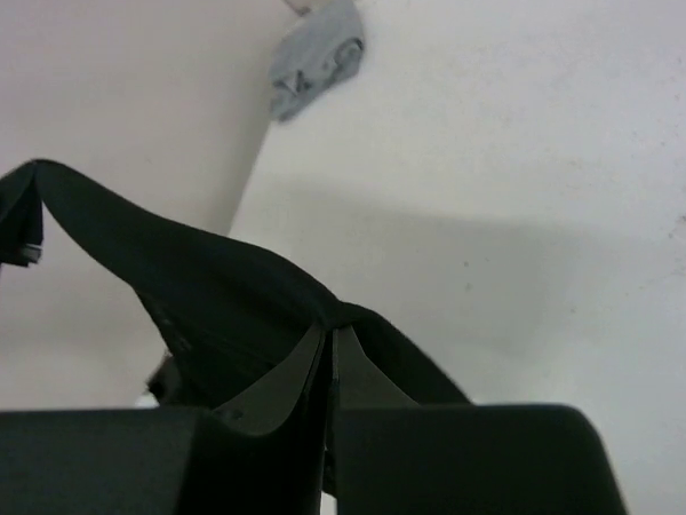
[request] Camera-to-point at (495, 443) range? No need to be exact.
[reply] 3cm
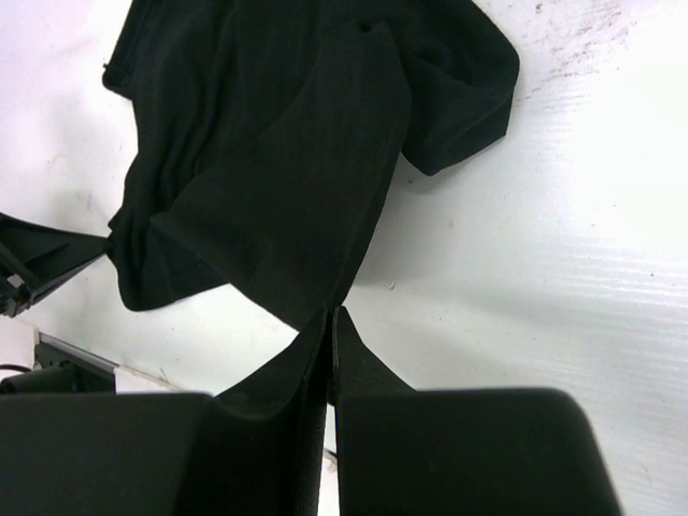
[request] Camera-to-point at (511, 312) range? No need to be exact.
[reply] 21cm
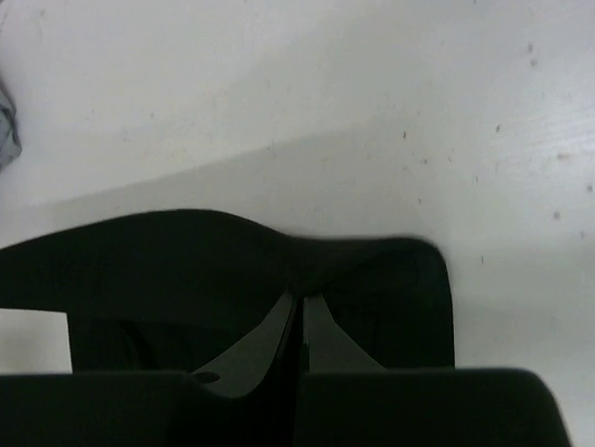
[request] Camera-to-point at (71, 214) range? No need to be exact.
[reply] 47cm
